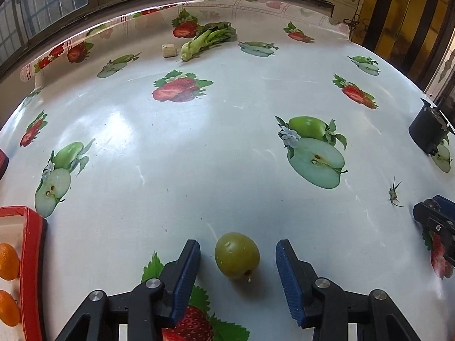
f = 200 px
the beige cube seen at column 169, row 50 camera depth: 10.1 inches
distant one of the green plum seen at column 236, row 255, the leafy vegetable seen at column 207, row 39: The leafy vegetable
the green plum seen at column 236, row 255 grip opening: 1.0 inches
